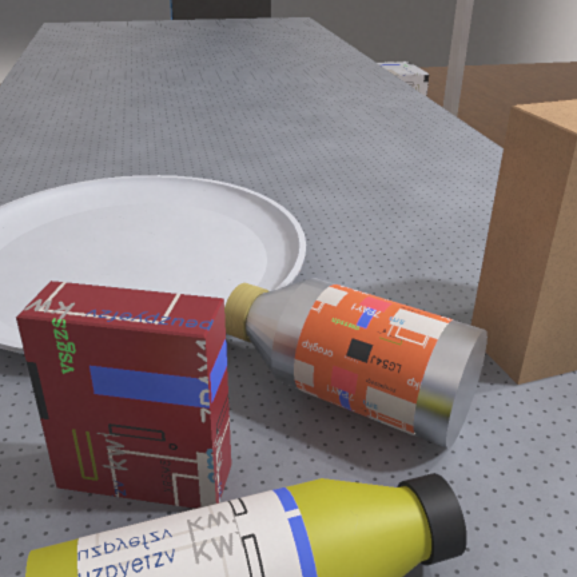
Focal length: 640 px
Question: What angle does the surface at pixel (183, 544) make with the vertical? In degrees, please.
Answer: 87°

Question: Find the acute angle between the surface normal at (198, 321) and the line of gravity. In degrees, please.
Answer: 0°

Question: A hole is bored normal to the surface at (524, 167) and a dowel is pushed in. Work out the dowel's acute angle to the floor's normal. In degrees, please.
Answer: 90°

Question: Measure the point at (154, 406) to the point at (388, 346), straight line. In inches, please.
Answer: 4 in

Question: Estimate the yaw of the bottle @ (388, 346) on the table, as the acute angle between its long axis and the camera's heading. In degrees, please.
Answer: 60°

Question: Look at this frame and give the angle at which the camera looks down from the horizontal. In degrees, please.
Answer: 32°

